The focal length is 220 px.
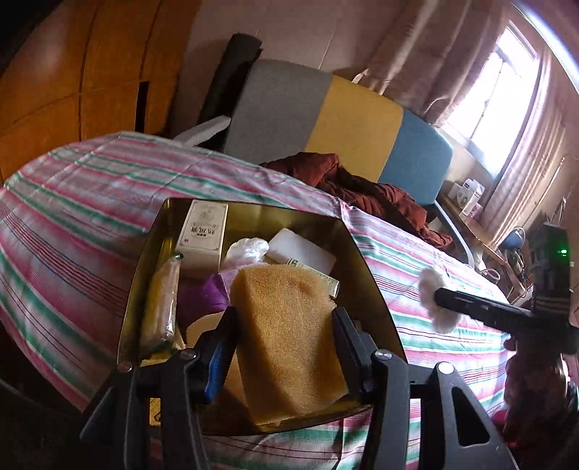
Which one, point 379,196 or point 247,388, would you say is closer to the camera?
point 247,388

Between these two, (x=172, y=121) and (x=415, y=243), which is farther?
(x=172, y=121)

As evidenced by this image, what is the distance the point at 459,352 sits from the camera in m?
0.30

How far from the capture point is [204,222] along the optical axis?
0.26m

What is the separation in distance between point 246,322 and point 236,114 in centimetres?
105.1

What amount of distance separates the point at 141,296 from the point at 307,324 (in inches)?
7.04

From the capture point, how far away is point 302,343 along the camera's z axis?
0.316ft

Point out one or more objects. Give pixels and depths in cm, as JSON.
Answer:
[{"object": "white carton", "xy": [204, 234], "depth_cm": 24.5}, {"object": "open gold tin box", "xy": [352, 265], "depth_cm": 31.6}, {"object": "crumpled plastic bag", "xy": [247, 248], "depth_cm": 27.4}, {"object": "yellow-brown sponge", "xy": [281, 281], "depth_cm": 11.4}, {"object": "white block", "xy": [304, 250], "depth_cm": 32.5}, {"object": "maroon cloth", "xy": [362, 181], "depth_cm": 64.9}]

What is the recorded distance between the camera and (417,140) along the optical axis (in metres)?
0.86

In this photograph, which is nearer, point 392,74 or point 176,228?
point 176,228

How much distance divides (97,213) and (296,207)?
0.38 metres

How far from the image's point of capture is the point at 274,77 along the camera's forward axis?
0.79 m

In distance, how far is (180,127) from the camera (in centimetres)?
112.7

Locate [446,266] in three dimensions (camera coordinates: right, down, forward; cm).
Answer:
(45.8, 4.0, 51.2)

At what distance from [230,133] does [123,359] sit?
1.04 metres

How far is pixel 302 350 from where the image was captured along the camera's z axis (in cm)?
9.4

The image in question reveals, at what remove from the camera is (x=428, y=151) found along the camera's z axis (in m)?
0.88

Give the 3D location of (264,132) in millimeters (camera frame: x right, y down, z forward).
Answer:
(-93, -550, 916)
